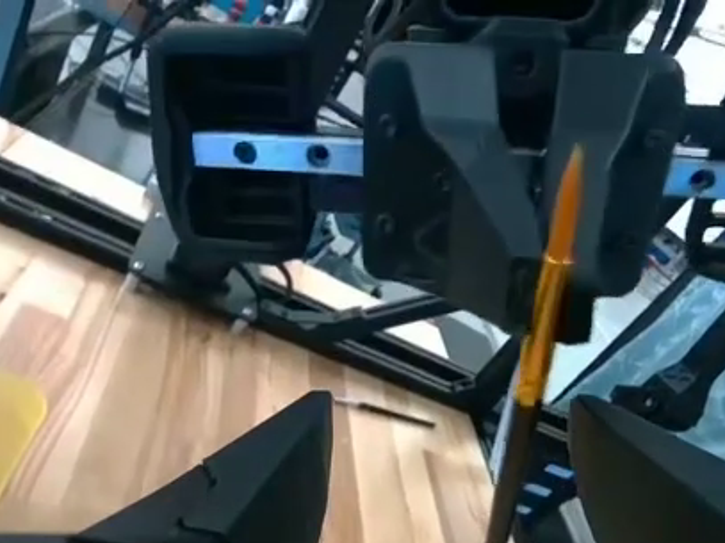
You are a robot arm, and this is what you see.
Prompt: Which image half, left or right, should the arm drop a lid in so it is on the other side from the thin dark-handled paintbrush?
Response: left

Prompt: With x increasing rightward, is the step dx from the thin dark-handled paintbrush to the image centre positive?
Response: no

